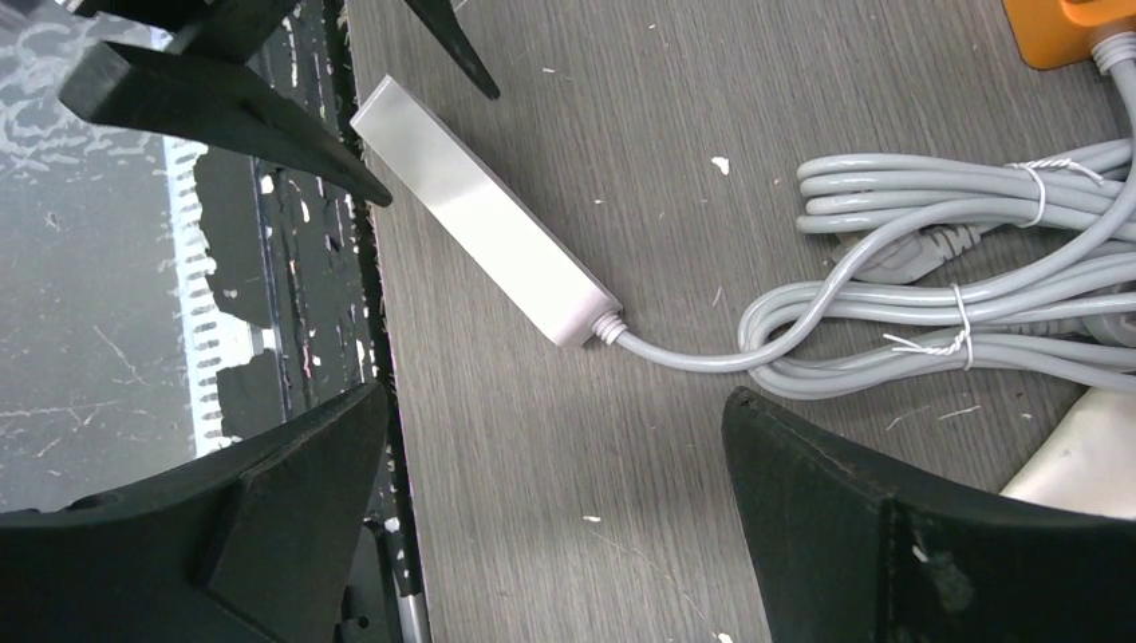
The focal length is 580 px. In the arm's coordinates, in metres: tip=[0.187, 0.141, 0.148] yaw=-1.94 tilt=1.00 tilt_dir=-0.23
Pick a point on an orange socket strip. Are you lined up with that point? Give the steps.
Orange socket strip: at (1058, 36)
Going straight down, the gripper lands at: (614, 396)
Error right in the image ≈ 0.186 m
Error up in the image ≈ 0.144 m
Image right, in the arm's axes = (cos(yaw), sin(yaw)) = (cos(-1.94), sin(-1.94)) = (-0.361, -0.933)
Image up, in the arm's axes = (-sin(yaw), cos(yaw)) = (0.933, -0.361)
Move = error right × image right + error up × image up = 0.186 × (-0.361, -0.933) + 0.144 × (0.933, -0.361) = (0.067, -0.226) m
Target = tip + move = (0.187, 0.141) + (0.067, -0.226) = (0.254, -0.085) m
Distance to move = √(0.067² + (-0.226)²) = 0.236 m
Lined up (within 0.02 m)? 0.236 ≥ 0.02, so no
